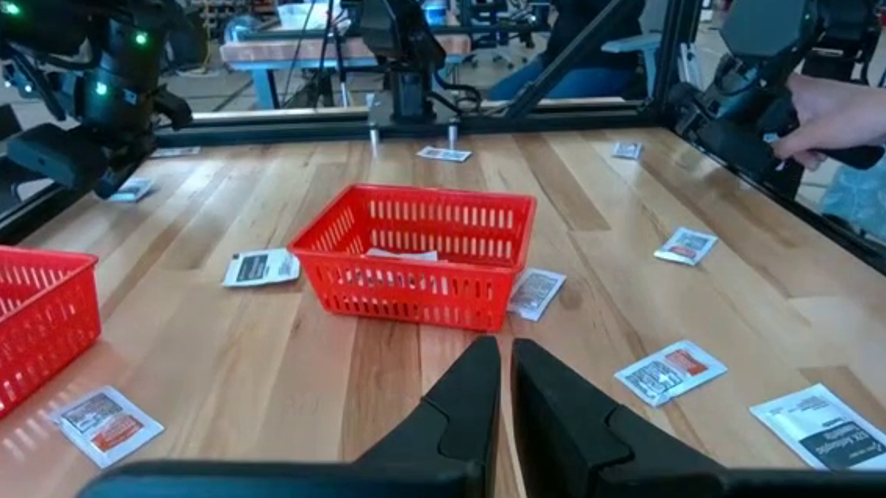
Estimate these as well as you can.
Question: Tell me how far into the scene the white packet at (683, 367) sits, measured from the camera. Roughly is fine.
Answer: Around 0.31 meters.

Question: Sideways and up-down adjustment to point the claw at the white packet at (683, 367)? Roughly is fine.
Answer: Right: 0.12 meters and down: 0.10 meters.

Question: How far does the arm still need to advance before the fingertips are even with the red basket at (470, 226)? Roughly is fine.
Answer: Around 0.28 meters.

